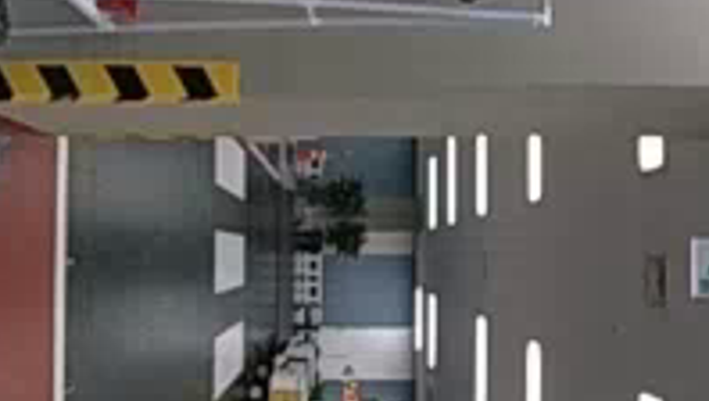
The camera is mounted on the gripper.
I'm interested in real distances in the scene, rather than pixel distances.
Q: distance between the spot at (667, 73) and the spot at (474, 119)? Tell me briefly.
=> approx 0.62 meters
depth of the spot at (531, 234)
Tell me briefly.
=> Roughly 6.68 meters.
Give the depth of the spot at (517, 30) relative to the camera. Answer in a sentence.
=> I'd say 2.09 meters.
is the camera less than 3.3 meters away from the spot at (667, 73)
Answer yes or no.
=> Yes.
